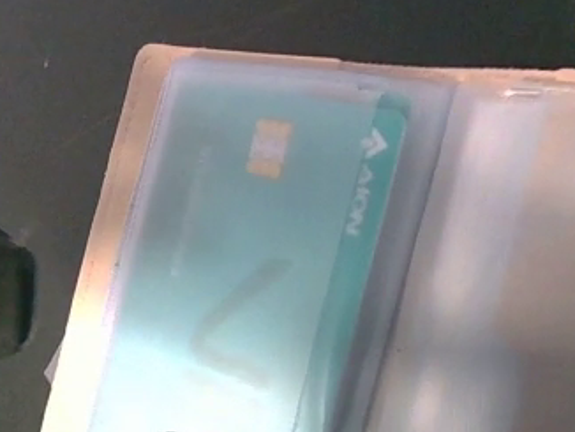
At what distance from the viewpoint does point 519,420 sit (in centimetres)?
10.3

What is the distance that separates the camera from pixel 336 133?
12.5cm

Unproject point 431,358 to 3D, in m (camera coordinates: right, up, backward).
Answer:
(0.023, -0.023, -0.110)

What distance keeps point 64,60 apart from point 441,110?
123mm

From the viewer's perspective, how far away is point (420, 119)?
0.384ft

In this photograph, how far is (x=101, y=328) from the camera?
0.157m

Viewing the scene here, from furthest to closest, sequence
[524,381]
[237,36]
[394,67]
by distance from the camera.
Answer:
1. [237,36]
2. [394,67]
3. [524,381]

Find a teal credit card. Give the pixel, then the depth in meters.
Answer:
[251, 275], 0.130 meters

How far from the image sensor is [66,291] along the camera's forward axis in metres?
0.177

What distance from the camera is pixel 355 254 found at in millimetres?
119

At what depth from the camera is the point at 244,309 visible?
130 millimetres

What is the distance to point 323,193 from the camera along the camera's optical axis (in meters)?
0.124

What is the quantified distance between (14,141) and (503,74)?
14.7 cm

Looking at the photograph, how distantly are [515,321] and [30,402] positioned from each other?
0.130 metres

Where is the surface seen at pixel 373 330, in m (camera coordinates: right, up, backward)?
(0.014, -0.019, -0.115)

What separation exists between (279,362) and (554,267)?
1.95 inches

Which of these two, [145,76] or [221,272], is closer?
[221,272]

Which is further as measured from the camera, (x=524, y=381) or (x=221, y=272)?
(x=221, y=272)
